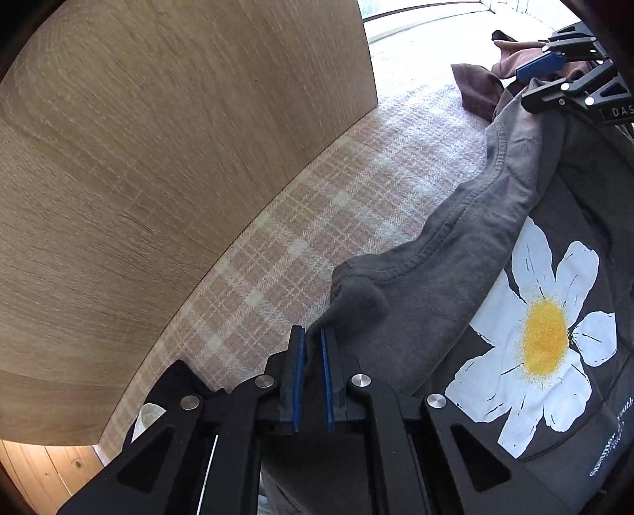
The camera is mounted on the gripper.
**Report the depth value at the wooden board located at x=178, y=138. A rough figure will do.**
4 inches.

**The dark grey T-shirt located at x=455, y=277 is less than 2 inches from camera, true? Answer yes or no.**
No.

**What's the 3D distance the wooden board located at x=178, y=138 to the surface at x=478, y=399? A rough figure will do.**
8 inches.

